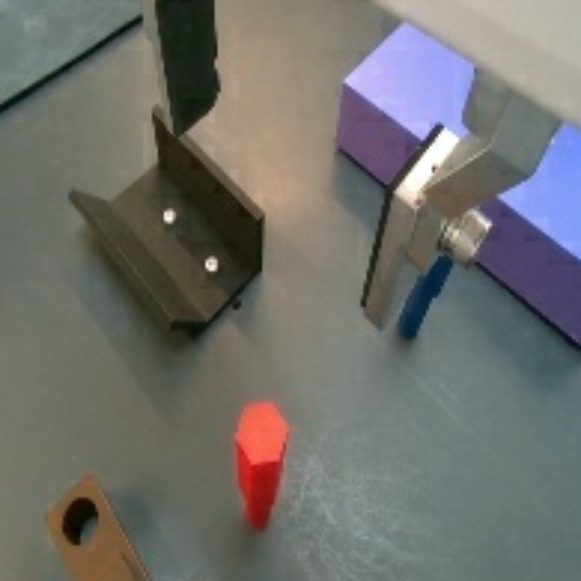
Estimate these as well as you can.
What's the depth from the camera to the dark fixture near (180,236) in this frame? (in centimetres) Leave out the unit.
35.8
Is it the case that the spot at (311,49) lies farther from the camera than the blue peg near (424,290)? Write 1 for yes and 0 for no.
1
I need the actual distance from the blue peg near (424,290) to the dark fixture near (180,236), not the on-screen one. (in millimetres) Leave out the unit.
182
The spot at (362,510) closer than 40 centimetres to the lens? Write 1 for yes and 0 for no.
1
